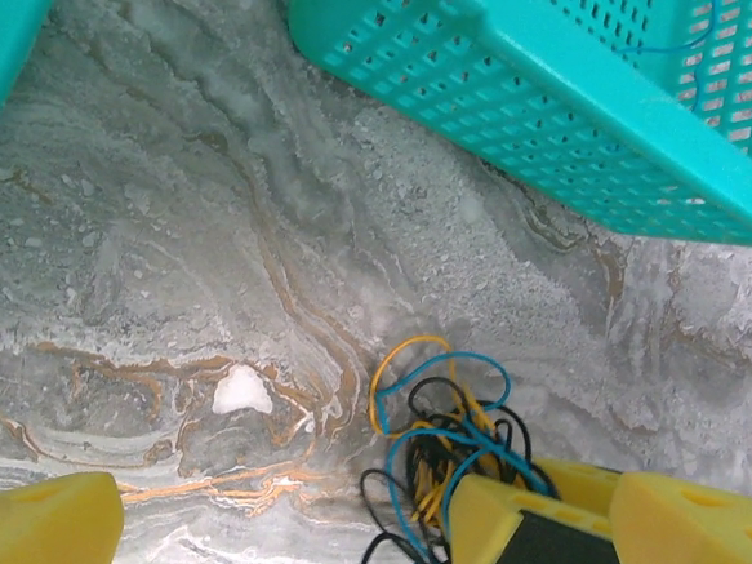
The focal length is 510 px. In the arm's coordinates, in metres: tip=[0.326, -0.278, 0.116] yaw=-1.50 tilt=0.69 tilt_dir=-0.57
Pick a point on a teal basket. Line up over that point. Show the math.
Teal basket: pixel (606, 167)
Going straight down, the gripper lands at: (243, 431)
Error right in the picture ≈ 0.112 m
Error up in the picture ≈ 0.091 m
Picture right, in the arm's axes = (cos(yaw), sin(yaw)) = (cos(-1.50), sin(-1.50)) = (0.071, -0.997)
Picture up, in the arm's axes = (-sin(yaw), cos(yaw)) = (0.997, 0.071)
Move = error right × picture right + error up × picture up = 0.112 × (0.071, -0.997) + 0.091 × (0.997, 0.071) = (0.099, -0.105) m
New position = tip + move = (0.326, -0.278) + (0.099, -0.105) = (0.425, -0.383) m
Length of the move = √(0.099² + (-0.105)²) = 0.144 m
Lined up already (within 0.02 m)? 0.144 ≥ 0.02, so no
